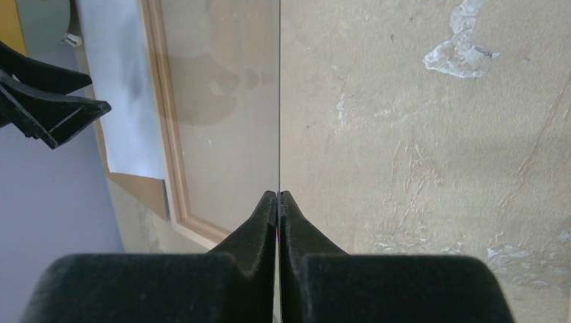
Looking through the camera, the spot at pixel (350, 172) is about 24.2 cm away.
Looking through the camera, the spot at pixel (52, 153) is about 68.4 cm away.
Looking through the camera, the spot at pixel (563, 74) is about 14.7 cm away.
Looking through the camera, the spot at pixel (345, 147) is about 24.1 cm away.
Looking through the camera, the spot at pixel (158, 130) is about 46.1 cm away.
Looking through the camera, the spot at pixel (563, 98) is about 14.9 cm away.
